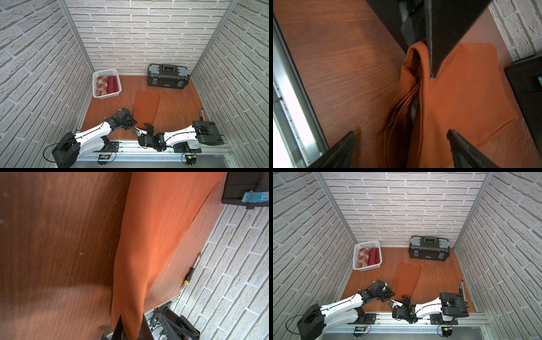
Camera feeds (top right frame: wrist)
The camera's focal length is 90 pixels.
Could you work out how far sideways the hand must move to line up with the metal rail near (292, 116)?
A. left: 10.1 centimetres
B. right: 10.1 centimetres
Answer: A
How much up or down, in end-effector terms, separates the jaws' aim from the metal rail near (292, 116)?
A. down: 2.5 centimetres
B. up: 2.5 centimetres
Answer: B
